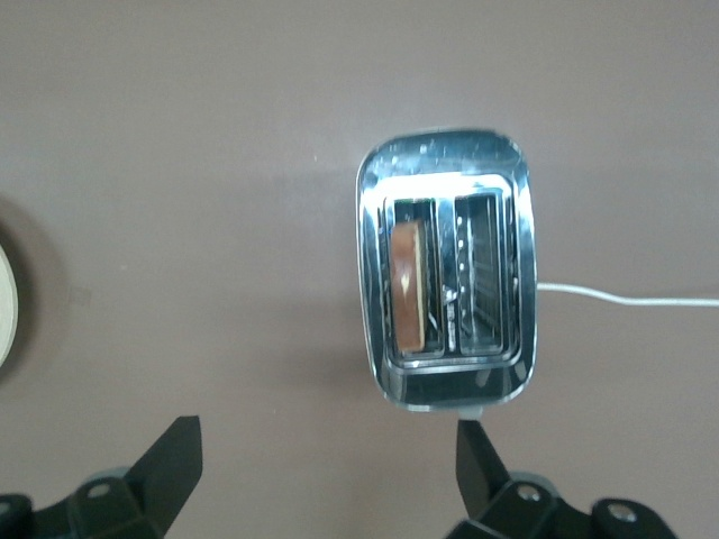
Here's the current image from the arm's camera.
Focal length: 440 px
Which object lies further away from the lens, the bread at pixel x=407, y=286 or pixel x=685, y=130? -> Pixel x=685, y=130.
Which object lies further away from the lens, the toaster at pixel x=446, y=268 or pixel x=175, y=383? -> Pixel x=175, y=383.
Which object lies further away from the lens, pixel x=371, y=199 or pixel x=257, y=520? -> Pixel x=257, y=520.
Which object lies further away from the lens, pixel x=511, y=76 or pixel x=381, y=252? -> Pixel x=511, y=76.
